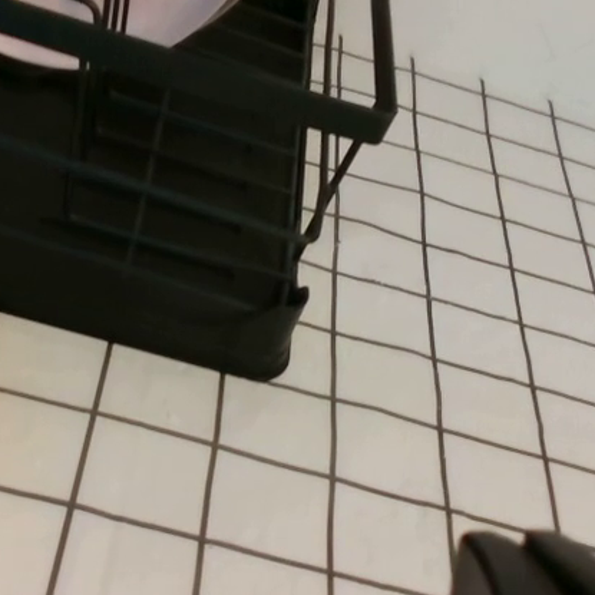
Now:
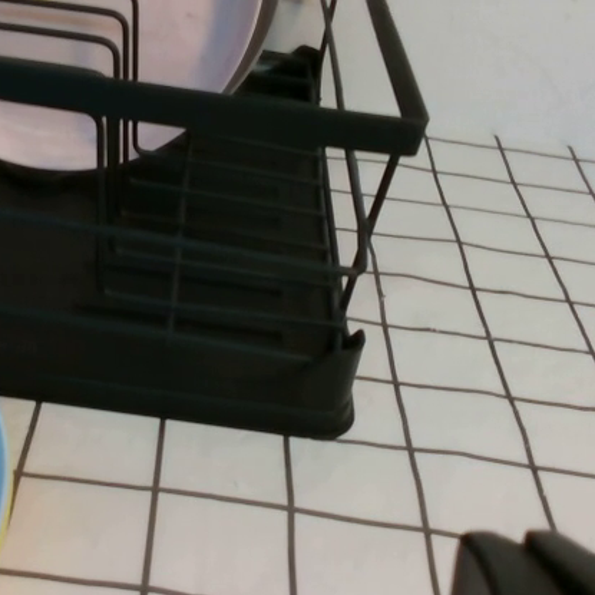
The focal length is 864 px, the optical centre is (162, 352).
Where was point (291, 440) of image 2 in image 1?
[227, 378]
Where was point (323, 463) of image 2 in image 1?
[252, 404]
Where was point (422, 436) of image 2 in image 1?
[346, 388]
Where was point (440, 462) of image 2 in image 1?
[358, 415]
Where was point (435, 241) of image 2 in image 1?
[399, 189]
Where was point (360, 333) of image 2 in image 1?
[305, 290]
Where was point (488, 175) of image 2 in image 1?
[465, 123]
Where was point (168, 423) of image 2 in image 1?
[115, 348]
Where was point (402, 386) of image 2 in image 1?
[338, 336]
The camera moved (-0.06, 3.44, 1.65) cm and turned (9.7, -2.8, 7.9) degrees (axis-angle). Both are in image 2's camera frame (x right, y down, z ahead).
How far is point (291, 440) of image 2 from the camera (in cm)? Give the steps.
Same point in image 1: (227, 378)
Lens distortion: small
Without the rotation = (227, 378) rotated by (-9.7, 2.8, -7.9) degrees = (285, 514)
Parallax in y = 514 - 440 = 74 px
Pixels from centre = 514 - 352 = 162 px
Depth = (focal length × move down - pixels from centre × move ahead) / parallax = (864 × 3.44 - 162 × 1.65) / 74 = (2972.16 - 267.3) / 74 = 2704.86 / 74 = 36.6 cm
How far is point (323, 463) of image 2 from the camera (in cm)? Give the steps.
Same point in image 1: (252, 404)
Lens distortion: small
Without the rotation = (252, 404) rotated by (-9.7, 2.8, -7.9) degrees = (314, 538)
Parallax in y = 538 - 463 = 75 px
Pixels from centre = 538 - 352 = 186 px
Depth = (focal length × move down - pixels from centre × move ahead) / parallax = (864 × 3.44 - 186 × 1.65) / 75 = (2972.16 - 306.9) / 75 = 2665.26 / 75 = 35.5 cm
